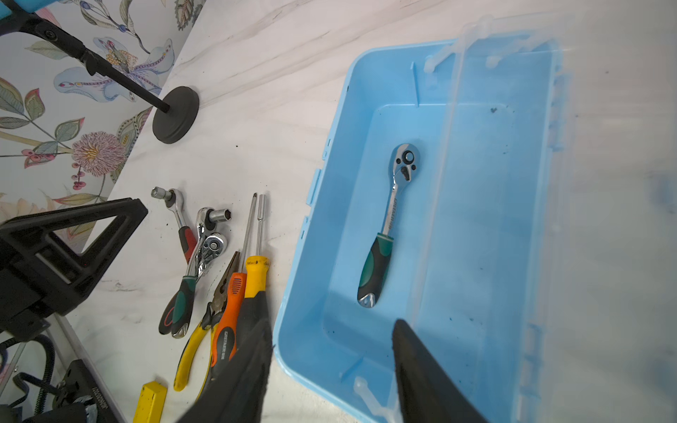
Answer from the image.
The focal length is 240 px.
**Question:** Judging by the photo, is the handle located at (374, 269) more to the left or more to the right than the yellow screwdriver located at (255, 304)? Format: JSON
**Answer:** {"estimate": "right"}

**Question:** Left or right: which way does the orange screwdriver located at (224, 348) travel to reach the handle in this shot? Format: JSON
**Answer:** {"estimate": "right"}

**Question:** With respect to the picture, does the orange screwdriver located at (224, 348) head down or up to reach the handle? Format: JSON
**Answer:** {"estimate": "up"}

